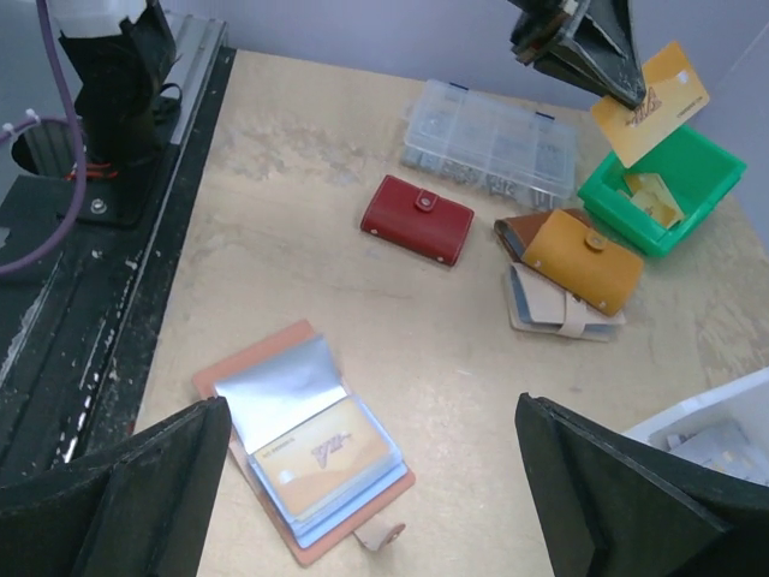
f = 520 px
From the camera's perspective, is 'to the right of the red pouch at (411, 216)' a wrong description of where the gold card at (635, 129) is?
no
If the robot exchanged the positions of the red pouch at (411, 216) and the gold card at (635, 129), would the red pouch at (411, 216) appear on the left or right of the gold card at (635, 129)?
right
